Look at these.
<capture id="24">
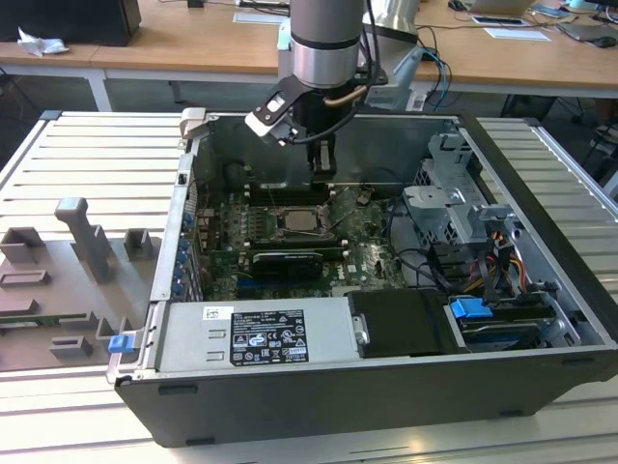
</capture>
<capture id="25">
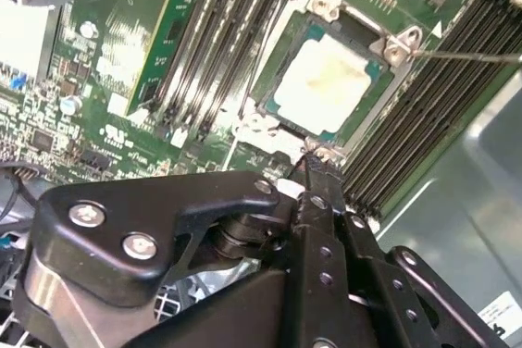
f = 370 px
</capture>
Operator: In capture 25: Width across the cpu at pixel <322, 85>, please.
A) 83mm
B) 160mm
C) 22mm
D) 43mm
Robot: D
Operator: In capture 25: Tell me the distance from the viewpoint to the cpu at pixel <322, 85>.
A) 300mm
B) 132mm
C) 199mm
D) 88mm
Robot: C
